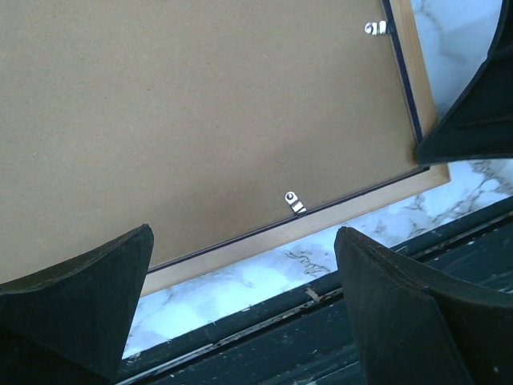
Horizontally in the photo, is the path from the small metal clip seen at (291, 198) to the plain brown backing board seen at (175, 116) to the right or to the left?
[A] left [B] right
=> [A] left
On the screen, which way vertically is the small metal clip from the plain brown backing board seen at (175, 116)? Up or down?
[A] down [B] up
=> [A] down
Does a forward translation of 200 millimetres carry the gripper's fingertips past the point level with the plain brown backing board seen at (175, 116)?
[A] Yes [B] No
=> [A] Yes
